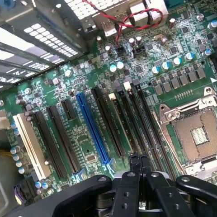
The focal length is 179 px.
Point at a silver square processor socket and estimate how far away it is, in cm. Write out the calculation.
Position in the image: (200, 133)
Endpoints: (188, 102), (214, 171)
Size in the image = sqrt((214 - 188)^2 + (171 - 102)^2) = 74 px
Real size ≈ 8.5 cm
Distance from the camera = focal length * real size / size in the image = 179 * 8.5 / 74 = 20.6 cm
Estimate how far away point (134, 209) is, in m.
0.07
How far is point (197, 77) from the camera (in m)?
0.21
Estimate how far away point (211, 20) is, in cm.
20.4
